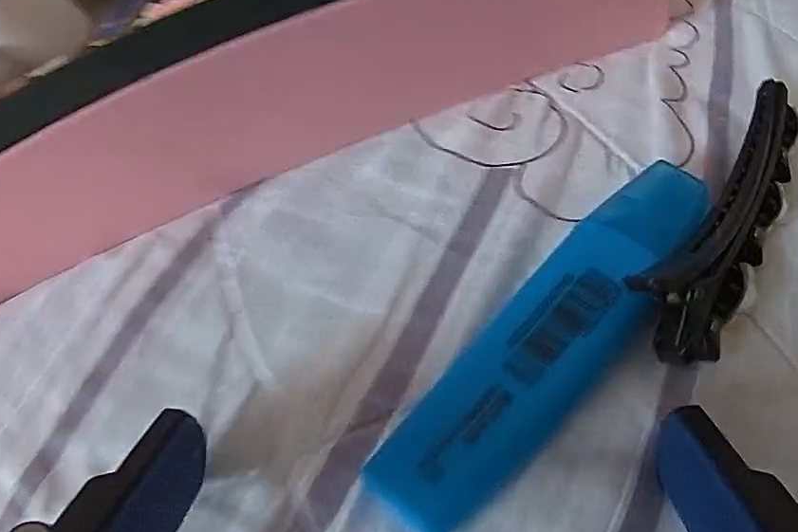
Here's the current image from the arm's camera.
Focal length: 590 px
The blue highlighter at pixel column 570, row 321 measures 24 mm across.
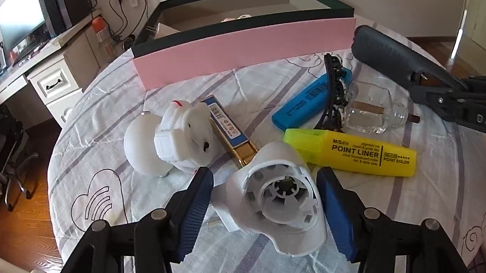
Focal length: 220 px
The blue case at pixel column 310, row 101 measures 24 mm across.
